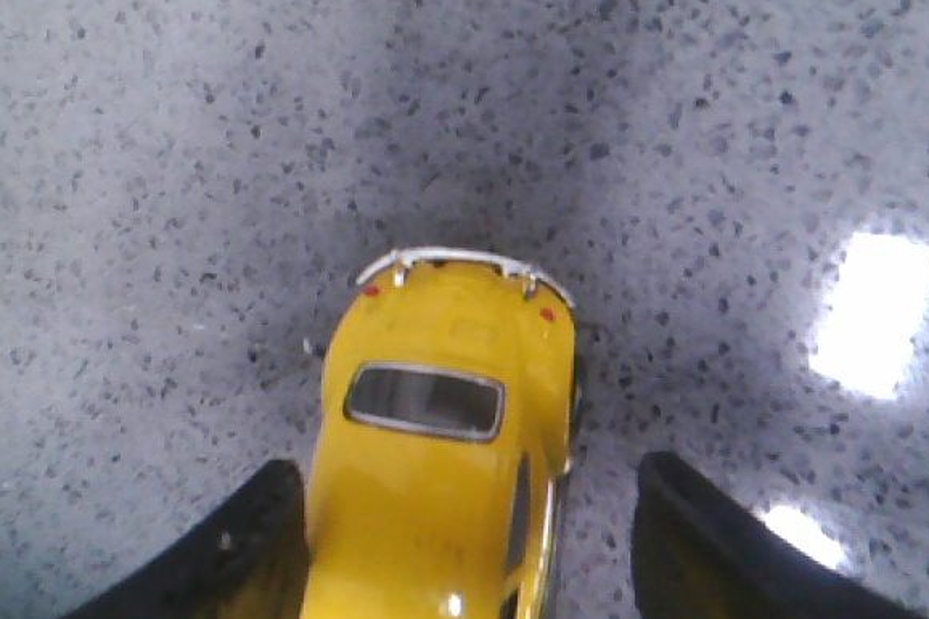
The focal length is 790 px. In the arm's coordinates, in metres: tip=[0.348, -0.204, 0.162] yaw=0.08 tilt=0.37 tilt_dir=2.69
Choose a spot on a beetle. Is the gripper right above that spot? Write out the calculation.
Beetle: at (437, 521)
Spot straight below the gripper: (465, 543)
Offset right in the image ≈ -0.005 m
Offset up in the image ≈ 0.003 m
Image right, in the arm's axes = (cos(yaw), sin(yaw)) = (cos(0.08), sin(0.08)) = (0.997, 0.080)
Image up, in the arm's axes = (-sin(yaw), cos(yaw)) = (-0.080, 0.997)
Move = offset right · image right + offset up · image up = -0.005 · (0.997, 0.080) + 0.003 · (-0.080, 0.997) = (-0.005, 0.003) m
New position = tip + move = (0.348, -0.204) + (-0.005, 0.003) = (0.343, -0.201) m
Distance to move = √((-0.005)² + 0.003²) = 0.006 m
Lined up (within 0.02 m)? 0.006 < 0.02, so yes
